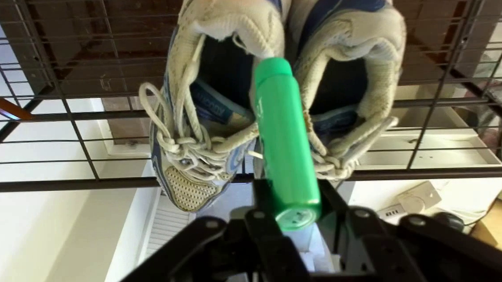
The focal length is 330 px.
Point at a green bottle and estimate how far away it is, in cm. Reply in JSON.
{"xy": [289, 141], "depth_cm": 15.7}
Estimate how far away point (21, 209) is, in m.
1.038
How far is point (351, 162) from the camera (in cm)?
27.4
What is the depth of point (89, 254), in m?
1.216
